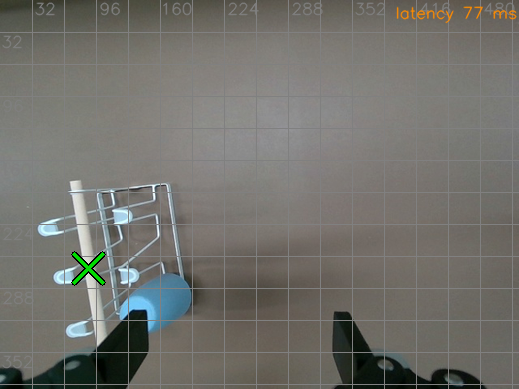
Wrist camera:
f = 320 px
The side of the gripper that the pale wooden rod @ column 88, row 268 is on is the left.
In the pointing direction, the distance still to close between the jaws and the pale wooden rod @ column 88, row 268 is 23.4 cm.
